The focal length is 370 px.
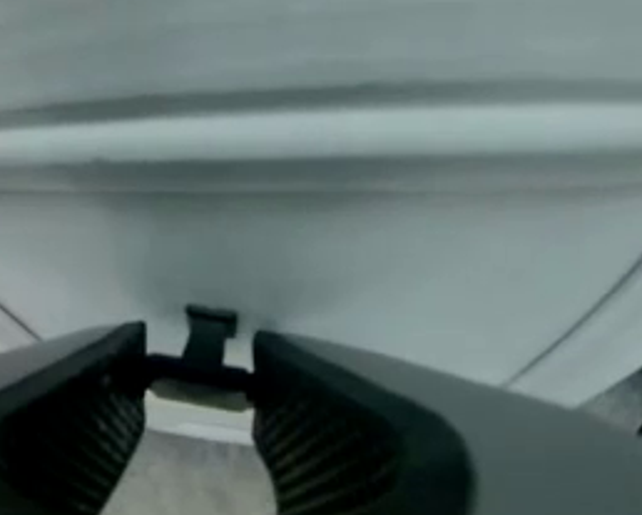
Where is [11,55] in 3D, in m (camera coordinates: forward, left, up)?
(0.063, 0.076, 0.047)

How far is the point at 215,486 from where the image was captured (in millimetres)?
576

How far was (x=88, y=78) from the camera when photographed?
0.071 m

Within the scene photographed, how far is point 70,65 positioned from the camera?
0.067 metres

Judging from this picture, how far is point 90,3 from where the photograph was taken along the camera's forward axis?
2.19 inches

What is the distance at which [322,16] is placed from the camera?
6.4 cm

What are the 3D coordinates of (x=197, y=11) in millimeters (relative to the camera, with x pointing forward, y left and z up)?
(60, 22, 48)

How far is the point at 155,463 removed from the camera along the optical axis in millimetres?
579

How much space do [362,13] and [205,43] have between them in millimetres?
33

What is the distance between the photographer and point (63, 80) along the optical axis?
7.0 cm

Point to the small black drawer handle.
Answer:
(207, 339)

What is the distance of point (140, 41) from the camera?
0.064 m

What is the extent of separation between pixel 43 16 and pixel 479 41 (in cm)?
9.6
